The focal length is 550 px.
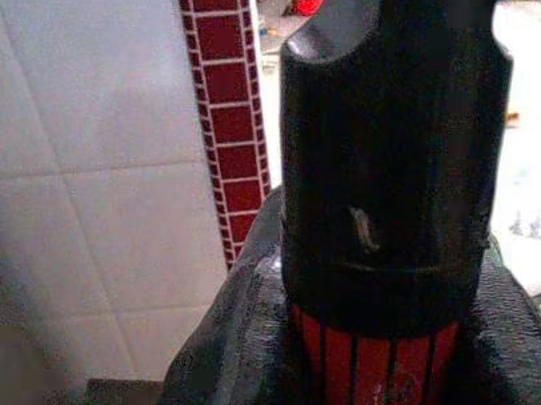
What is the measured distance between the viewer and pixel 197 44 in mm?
586

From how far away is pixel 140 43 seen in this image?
59.5 cm

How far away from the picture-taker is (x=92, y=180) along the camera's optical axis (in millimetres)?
688

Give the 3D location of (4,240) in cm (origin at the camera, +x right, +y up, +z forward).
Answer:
(-34.3, -5.0, 73.8)

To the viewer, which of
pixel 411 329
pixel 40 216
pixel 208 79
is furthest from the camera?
pixel 40 216

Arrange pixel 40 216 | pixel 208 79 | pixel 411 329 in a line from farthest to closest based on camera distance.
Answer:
1. pixel 40 216
2. pixel 208 79
3. pixel 411 329

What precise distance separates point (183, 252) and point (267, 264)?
689 mm

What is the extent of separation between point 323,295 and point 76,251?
739 millimetres

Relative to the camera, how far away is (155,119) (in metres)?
0.64

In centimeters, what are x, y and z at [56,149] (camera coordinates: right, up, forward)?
(-24.9, 6.1, 66.6)

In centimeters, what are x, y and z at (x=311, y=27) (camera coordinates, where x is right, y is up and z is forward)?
(0.5, 1.9, 6.1)

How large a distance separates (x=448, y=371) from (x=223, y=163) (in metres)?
0.61

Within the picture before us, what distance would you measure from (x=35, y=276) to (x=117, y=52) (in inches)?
13.82

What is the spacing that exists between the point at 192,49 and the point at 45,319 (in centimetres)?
46.7

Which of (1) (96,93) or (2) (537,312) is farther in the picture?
(1) (96,93)

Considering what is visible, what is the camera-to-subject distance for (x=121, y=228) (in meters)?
0.73

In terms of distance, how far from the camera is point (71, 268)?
764 millimetres

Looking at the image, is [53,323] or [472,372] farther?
[53,323]

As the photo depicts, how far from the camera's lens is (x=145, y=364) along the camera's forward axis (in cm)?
86.9

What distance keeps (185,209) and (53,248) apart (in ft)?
0.62

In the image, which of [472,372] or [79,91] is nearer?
[472,372]

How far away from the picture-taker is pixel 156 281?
30.57 inches

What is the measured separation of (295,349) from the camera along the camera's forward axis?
2.46 inches
